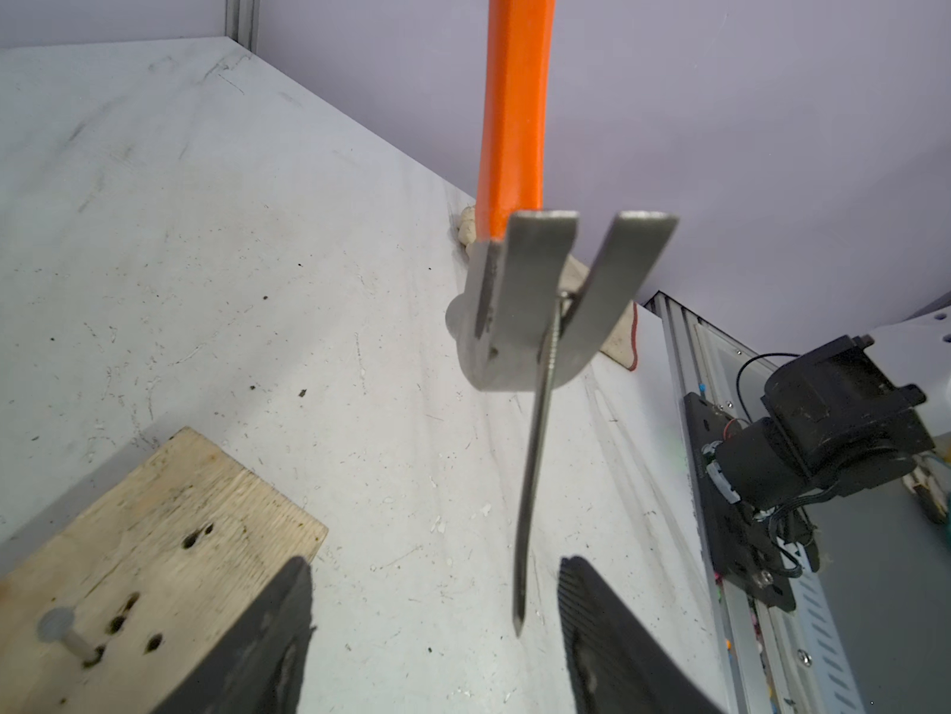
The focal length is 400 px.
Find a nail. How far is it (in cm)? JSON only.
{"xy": [53, 630], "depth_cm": 12.8}
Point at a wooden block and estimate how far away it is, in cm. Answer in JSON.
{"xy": [163, 561], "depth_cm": 15.0}
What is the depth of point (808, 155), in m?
0.482
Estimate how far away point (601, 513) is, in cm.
30.6
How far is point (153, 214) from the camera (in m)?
0.305
